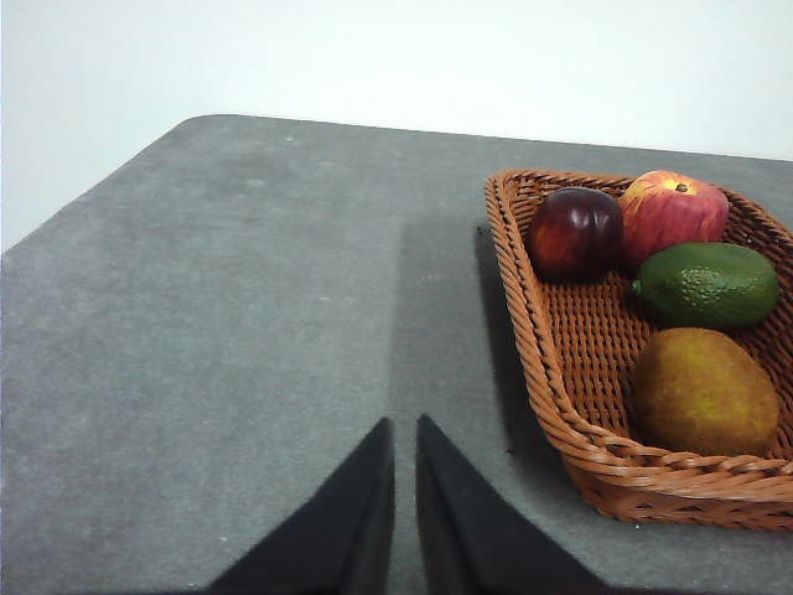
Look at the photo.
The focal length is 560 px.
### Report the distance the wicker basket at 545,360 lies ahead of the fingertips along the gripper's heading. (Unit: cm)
Depth-wise, along the approach, the wicker basket at 545,360 lies in front of the fingers by 11.3 centimetres.

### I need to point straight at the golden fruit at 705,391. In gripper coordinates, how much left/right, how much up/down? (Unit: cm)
In the gripper frame, pointing the fingers straight at the golden fruit at 705,391 calls for a shift of 13.0 centimetres right and 5.4 centimetres down.

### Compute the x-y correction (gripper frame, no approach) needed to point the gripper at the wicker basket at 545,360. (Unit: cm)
Aligning the claw with the wicker basket at 545,360 in the tool frame takes 5.9 centimetres right and 3.9 centimetres down.

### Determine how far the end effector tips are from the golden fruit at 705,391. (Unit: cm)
From the end effector fingertips to the golden fruit at 705,391 it is 18.1 centimetres.

